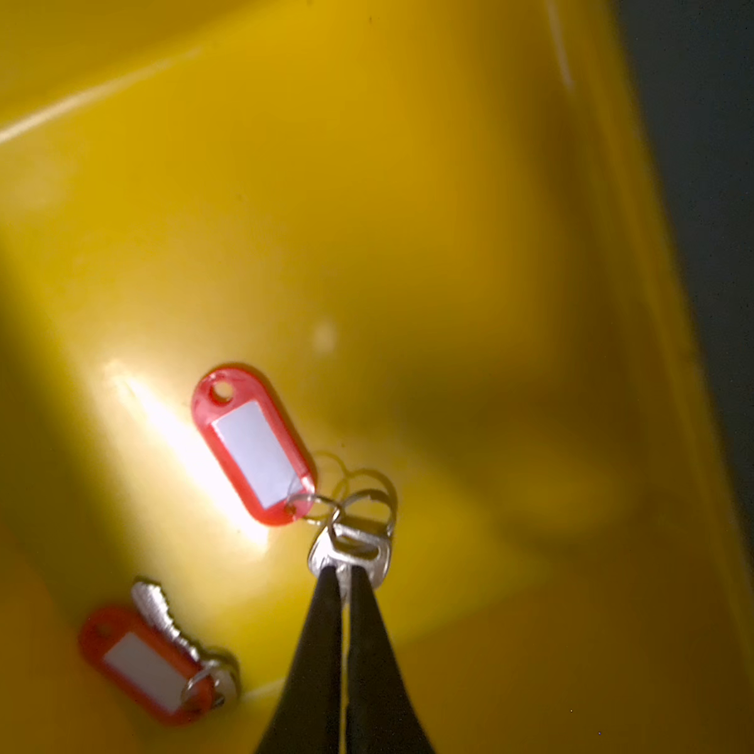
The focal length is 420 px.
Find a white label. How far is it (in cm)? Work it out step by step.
Location: (253, 446)
Edges: (233, 410), (284, 500)
Size in pixels = √((284 - 233)² + (500 - 410)²) = 103 px
Actual size ≈ 3.0 cm
Distance from the camera = focal length × actual size / size in pixels = 420 × 3.0 / 103 = 12.2 cm
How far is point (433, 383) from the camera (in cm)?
12.7
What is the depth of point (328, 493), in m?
0.129
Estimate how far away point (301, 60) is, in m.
0.108
